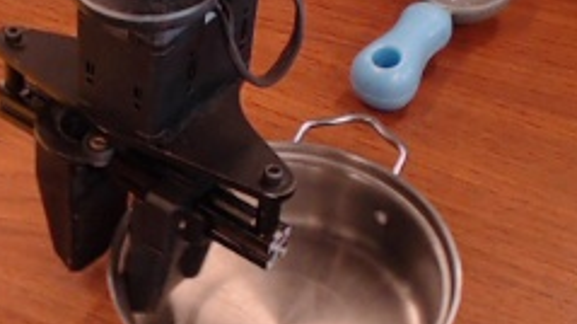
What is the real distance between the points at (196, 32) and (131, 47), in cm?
1.8
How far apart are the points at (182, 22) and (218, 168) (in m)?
0.043
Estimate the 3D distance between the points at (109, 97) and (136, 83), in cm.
1.3
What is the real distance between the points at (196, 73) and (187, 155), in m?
0.023
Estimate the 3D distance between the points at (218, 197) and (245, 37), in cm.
4.5
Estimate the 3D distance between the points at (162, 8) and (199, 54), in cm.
3.0
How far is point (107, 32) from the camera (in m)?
0.381
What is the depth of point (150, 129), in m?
0.391
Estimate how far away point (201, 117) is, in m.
0.403
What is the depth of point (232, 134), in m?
0.399
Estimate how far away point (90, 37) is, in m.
0.386
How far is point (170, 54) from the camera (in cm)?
37.7
